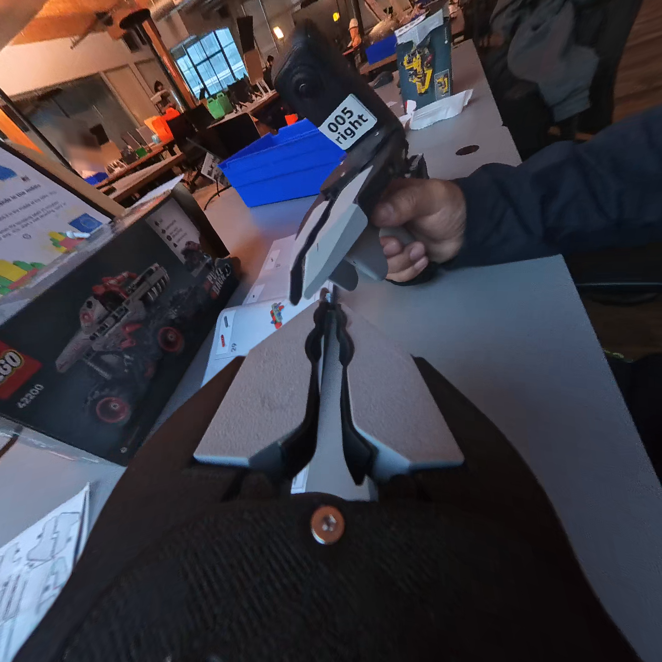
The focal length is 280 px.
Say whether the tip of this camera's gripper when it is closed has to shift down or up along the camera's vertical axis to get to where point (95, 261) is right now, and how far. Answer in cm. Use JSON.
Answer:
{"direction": "up", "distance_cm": 4.6}

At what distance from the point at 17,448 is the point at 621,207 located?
25.99 inches

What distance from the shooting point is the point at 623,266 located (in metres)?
0.290

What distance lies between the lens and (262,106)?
279.5 centimetres

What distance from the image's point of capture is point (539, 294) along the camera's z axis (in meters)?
0.226

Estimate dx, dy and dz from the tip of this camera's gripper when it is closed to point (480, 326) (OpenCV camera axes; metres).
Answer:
(0.122, 0.011, 0.073)

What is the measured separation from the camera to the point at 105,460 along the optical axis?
239 millimetres

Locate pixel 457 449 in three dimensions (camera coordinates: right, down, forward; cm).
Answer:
(3.0, 2.8, 6.7)

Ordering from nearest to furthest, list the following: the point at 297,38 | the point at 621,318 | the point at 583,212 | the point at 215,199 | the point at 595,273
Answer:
the point at 297,38 < the point at 583,212 < the point at 595,273 < the point at 215,199 < the point at 621,318

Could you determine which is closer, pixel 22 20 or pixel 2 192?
pixel 2 192

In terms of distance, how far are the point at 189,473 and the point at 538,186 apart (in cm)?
31.8

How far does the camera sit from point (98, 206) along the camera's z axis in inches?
15.77

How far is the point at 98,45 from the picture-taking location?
15.554 feet

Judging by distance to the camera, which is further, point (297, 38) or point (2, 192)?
point (2, 192)

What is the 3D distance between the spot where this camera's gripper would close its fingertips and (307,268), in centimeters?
3.0

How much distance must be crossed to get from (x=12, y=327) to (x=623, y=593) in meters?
0.367

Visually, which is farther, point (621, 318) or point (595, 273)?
point (621, 318)

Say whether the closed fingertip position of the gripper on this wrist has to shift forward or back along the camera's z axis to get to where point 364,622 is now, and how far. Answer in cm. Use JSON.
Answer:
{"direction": "back", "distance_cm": 11.3}

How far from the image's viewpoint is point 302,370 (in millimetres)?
90

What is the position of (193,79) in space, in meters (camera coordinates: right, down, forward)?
(-2.460, -4.508, 4.985)

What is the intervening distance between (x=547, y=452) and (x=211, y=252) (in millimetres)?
393

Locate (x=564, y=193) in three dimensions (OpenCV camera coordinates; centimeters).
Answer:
(19.9, -11.7, 23.7)

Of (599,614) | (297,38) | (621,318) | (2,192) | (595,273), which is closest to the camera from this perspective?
(599,614)

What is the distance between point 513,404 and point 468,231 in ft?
0.525

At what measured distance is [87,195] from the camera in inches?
15.58

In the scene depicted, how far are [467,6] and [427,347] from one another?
293.3 centimetres

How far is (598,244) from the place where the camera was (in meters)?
0.252
